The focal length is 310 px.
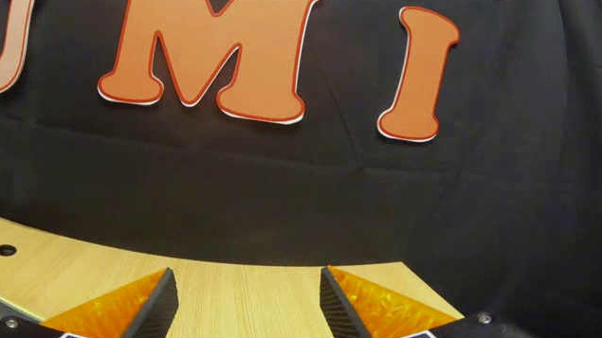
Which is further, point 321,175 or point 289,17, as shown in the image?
point 321,175

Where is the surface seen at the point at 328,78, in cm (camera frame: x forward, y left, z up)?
(25.3, -2.6, 8.8)

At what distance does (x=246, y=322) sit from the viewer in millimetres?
238

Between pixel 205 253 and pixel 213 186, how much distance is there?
9.5cm

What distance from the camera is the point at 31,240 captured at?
23.6 cm

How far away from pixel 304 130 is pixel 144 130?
5.60 inches

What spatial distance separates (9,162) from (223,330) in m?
0.299

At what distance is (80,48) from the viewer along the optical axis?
0.197 m

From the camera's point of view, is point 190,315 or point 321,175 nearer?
point 190,315

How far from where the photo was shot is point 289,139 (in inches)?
10.56

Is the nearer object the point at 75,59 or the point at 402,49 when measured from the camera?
the point at 75,59

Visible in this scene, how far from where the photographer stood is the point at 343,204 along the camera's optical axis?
30.9 centimetres

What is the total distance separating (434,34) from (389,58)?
0.210 feet

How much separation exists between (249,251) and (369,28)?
0.914ft

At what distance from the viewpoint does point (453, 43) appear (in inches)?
10.44

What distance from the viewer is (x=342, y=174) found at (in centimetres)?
29.4

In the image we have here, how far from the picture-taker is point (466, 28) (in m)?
0.263

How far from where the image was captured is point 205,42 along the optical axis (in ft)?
0.718

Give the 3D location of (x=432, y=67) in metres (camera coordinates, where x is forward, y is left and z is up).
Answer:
(0.270, -0.136, 0.108)

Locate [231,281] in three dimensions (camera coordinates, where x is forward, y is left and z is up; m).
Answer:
(0.292, 0.066, -0.134)

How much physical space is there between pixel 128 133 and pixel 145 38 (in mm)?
97
